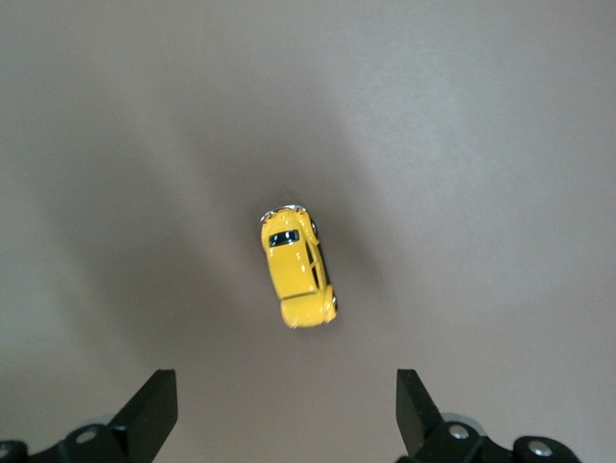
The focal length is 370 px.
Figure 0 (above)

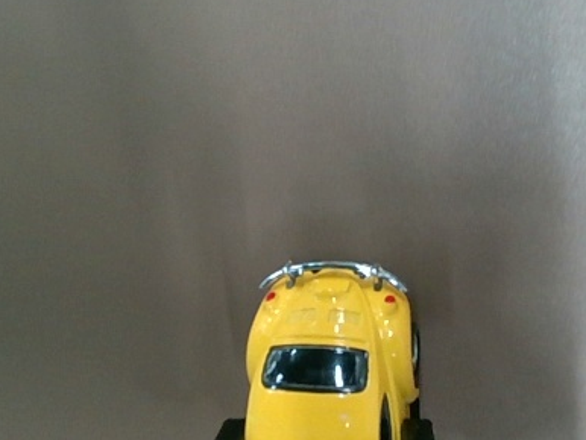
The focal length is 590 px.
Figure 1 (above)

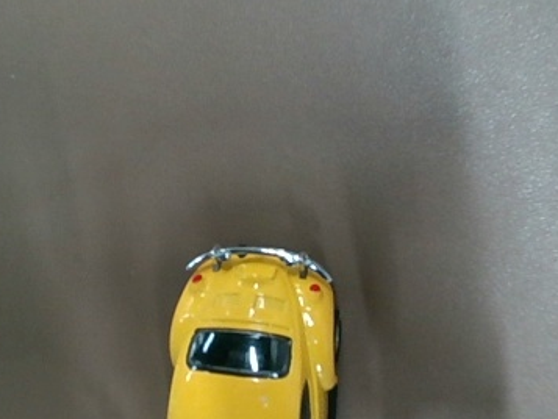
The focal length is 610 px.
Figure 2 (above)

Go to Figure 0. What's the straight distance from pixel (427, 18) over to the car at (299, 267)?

Roughly 21.5 cm.

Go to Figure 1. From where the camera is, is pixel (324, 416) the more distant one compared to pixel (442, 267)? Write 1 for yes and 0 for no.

0

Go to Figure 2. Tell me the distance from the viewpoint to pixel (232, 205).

Around 18.0 cm.

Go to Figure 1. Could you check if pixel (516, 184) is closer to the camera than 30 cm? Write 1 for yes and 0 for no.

1

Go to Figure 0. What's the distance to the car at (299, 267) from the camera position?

Roughly 30.1 cm from the viewpoint.

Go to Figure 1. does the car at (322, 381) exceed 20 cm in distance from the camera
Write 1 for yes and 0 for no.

0

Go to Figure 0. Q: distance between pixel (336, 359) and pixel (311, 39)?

It's about 28.2 cm.

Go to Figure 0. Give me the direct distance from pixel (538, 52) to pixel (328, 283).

~24.4 cm

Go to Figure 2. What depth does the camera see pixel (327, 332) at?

Maybe 16.0 cm.

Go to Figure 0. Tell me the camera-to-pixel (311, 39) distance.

Around 29.8 cm.

